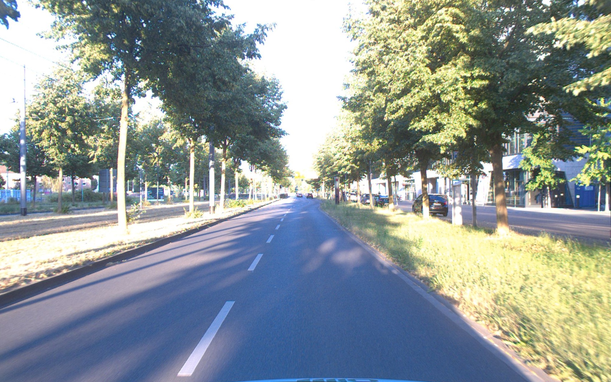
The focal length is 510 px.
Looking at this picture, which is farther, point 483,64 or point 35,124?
point 35,124

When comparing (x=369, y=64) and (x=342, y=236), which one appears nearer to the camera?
(x=369, y=64)

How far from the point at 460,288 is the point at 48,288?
20.3 feet

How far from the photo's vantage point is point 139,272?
9.54 m

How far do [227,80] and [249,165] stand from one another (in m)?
40.7

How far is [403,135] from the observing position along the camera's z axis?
25387mm

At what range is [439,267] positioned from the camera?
29.8 feet

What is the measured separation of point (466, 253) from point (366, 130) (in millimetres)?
15356

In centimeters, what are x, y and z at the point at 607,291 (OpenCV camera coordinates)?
(378, 126, 655)

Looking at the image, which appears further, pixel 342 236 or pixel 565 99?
pixel 342 236

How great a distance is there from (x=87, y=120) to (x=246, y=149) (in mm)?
20324

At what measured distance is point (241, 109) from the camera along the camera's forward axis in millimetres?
25034

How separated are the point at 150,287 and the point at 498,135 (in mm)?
11885

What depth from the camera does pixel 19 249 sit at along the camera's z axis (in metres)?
12.8

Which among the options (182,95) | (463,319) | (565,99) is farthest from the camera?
(182,95)

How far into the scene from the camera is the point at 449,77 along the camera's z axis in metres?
13.3

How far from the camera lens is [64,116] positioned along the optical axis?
34871 mm

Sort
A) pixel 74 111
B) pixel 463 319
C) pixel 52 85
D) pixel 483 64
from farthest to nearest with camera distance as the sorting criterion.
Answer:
pixel 74 111 > pixel 52 85 > pixel 483 64 > pixel 463 319

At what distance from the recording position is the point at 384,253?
12.9 metres

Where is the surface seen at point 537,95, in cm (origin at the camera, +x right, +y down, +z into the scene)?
(571, -222, 1289)

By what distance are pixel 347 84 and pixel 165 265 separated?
19451 mm

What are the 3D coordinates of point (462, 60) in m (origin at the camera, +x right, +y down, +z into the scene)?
(4.07, -3.24, 13.74)

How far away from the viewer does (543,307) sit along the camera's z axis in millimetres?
4965
